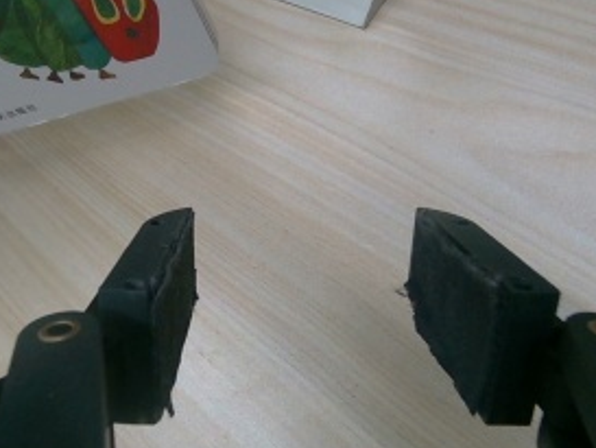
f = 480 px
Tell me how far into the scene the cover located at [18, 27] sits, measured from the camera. Somewhere near 16.9 cm.
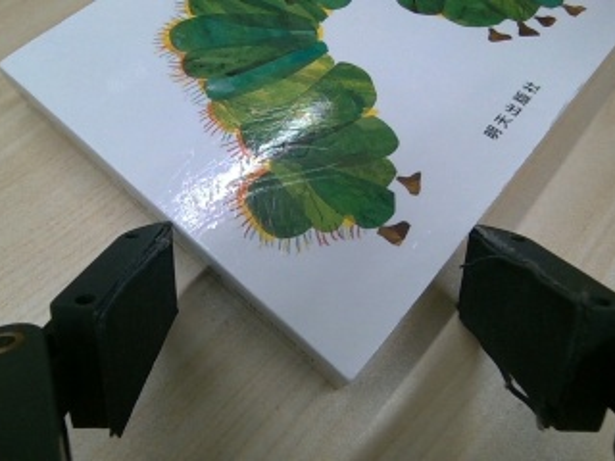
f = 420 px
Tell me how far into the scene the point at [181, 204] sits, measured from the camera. Somewhere near 9.0 cm.
